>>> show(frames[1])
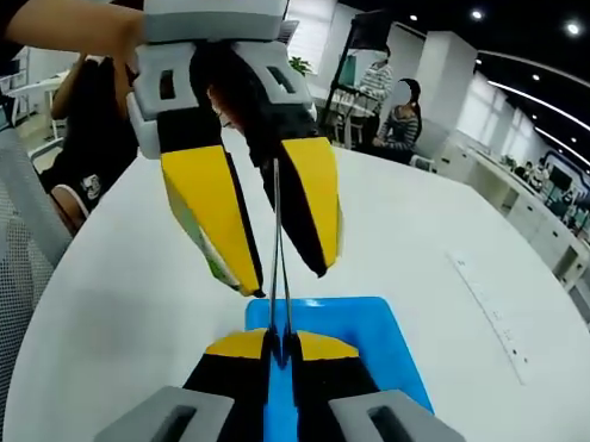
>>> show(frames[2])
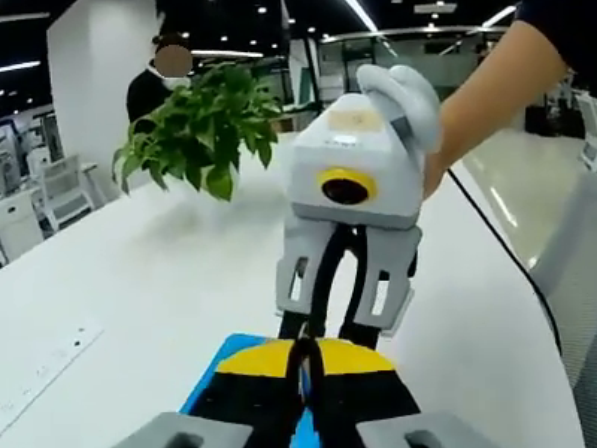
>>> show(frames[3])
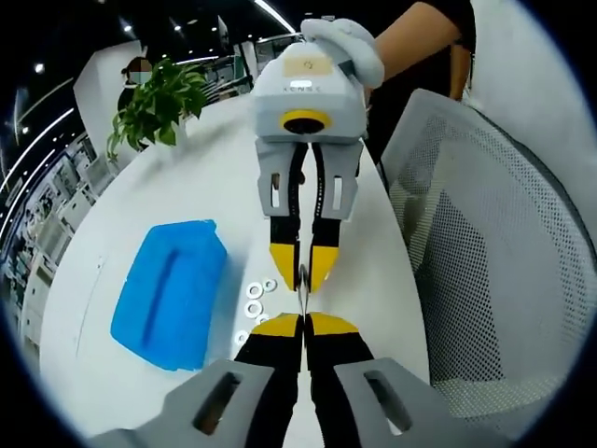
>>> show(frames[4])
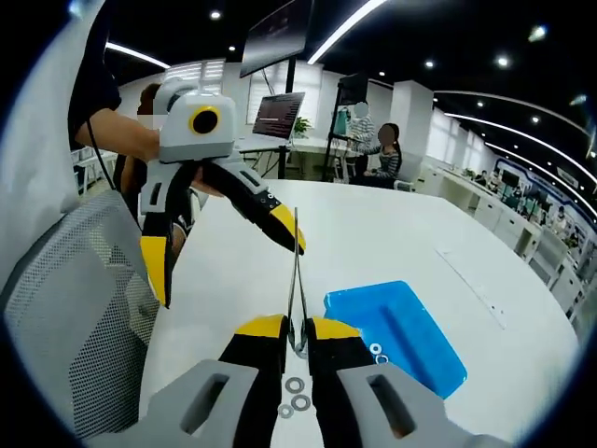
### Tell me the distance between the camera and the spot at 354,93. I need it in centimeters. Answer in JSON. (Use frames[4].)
{"estimate_cm": 148.5}

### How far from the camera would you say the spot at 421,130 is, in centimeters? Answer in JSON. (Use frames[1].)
{"estimate_cm": 202.5}

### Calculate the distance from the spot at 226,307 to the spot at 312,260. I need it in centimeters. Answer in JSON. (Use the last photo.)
{"estimate_cm": 16.7}

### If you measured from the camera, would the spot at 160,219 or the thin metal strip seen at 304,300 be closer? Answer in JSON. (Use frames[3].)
{"estimate": "thin metal strip seen at 304,300"}

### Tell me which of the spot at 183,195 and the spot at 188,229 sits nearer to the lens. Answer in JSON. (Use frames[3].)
{"estimate": "spot at 188,229"}

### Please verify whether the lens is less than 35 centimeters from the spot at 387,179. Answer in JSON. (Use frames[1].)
{"estimate": false}

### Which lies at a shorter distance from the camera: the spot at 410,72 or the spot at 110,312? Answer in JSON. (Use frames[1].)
{"estimate": "spot at 110,312"}

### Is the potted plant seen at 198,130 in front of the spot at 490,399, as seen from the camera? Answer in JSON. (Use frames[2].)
{"estimate": false}

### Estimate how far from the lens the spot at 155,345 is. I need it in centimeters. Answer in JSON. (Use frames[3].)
{"estimate_cm": 15.0}

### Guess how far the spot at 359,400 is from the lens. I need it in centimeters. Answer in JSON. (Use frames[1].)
{"estimate_cm": 5.5}

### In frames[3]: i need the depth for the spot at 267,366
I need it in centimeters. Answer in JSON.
{"estimate_cm": 5.7}

